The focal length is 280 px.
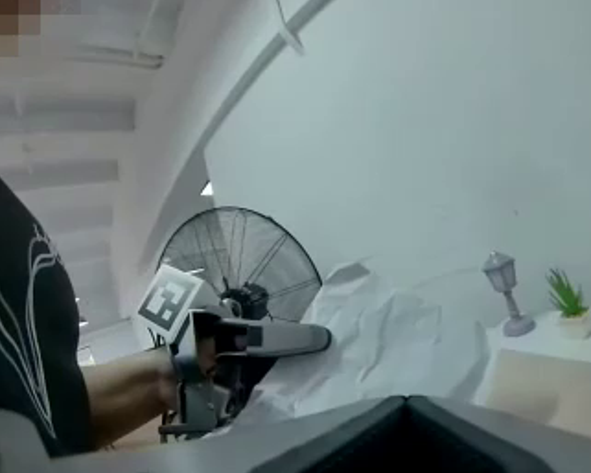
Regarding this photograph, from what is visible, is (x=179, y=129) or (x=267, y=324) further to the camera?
(x=179, y=129)

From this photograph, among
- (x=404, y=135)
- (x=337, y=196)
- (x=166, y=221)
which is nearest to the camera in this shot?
(x=404, y=135)

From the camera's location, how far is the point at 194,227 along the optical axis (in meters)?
1.101

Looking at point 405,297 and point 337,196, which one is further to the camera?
point 337,196

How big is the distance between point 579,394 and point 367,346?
28.6cm

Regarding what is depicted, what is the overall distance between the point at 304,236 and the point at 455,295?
26.89 inches

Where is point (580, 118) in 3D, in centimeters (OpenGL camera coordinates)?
(64.2, 31.2, -40.2)

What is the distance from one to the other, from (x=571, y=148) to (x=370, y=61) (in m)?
0.710

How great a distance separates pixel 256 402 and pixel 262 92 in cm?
140.7

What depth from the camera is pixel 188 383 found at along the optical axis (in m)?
0.256

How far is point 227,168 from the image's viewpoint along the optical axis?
169.9cm

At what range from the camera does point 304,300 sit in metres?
1.049

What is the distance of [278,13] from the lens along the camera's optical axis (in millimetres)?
1130

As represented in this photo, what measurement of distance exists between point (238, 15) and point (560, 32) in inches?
63.84

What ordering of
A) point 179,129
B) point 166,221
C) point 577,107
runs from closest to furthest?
point 577,107 < point 179,129 < point 166,221

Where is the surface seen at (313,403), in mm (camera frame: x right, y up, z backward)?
(7, -150, -234)

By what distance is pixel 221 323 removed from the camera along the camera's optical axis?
0.276 metres

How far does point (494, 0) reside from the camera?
518 millimetres

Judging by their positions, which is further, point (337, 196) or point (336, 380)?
point (337, 196)

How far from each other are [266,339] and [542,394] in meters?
0.360

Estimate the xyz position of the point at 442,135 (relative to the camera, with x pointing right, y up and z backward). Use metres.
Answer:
(0.402, 0.305, -0.703)

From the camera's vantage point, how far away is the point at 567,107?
1.387 feet

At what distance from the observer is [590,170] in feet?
1.312
